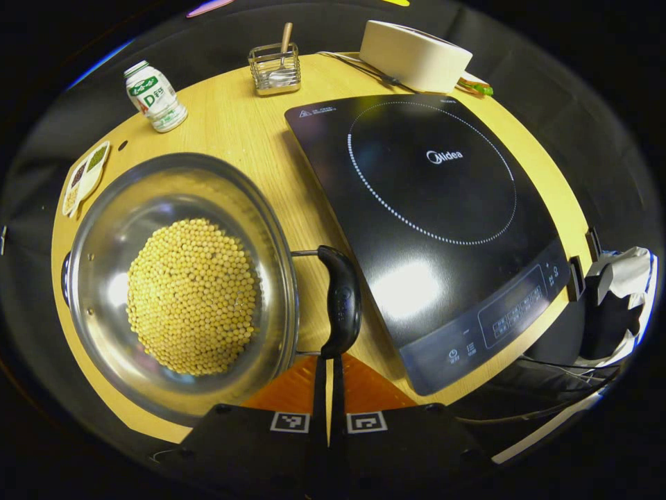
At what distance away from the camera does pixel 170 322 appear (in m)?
0.179

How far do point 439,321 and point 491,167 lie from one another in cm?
20.0

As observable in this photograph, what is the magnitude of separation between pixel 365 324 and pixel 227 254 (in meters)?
0.153

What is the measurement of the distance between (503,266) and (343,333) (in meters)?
0.168

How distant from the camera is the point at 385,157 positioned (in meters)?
0.185

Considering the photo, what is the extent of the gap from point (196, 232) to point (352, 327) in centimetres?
18.8

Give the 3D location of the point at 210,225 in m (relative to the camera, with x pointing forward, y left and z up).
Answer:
(0.203, 0.126, 0.029)

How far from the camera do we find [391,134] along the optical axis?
0.193 m

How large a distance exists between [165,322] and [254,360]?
0.372 ft

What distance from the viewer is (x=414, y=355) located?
149 mm

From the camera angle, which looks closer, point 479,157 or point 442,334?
point 442,334

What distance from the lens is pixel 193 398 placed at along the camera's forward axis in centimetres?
14.0

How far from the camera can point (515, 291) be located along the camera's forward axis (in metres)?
0.161

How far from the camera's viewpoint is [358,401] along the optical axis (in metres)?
0.076

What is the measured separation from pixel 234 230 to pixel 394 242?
5.77 inches

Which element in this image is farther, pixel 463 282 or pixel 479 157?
pixel 479 157

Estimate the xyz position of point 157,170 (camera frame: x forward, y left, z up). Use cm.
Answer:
(15.2, 16.8, 8.9)

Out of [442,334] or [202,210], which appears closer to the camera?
[442,334]

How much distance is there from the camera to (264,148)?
9.73 inches

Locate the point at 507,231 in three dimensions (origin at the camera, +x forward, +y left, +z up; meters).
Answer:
(0.174, -0.177, 0.022)

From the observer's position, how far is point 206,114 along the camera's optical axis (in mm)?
263
